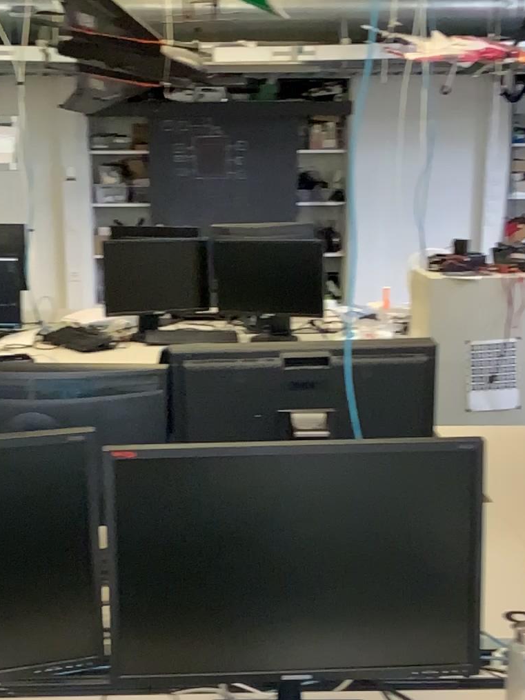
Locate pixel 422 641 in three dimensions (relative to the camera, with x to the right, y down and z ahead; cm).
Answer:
(24, 43, 162)

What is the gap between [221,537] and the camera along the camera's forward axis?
1592mm

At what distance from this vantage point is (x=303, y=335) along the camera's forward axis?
7.68 ft

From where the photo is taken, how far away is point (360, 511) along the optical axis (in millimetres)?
1607

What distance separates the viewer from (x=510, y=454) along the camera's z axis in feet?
10.6

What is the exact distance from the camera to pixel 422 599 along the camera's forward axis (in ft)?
5.32

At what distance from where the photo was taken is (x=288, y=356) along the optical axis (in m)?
2.23

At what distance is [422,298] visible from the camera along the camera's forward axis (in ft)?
15.2

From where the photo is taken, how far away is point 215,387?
221cm

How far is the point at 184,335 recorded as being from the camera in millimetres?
2326
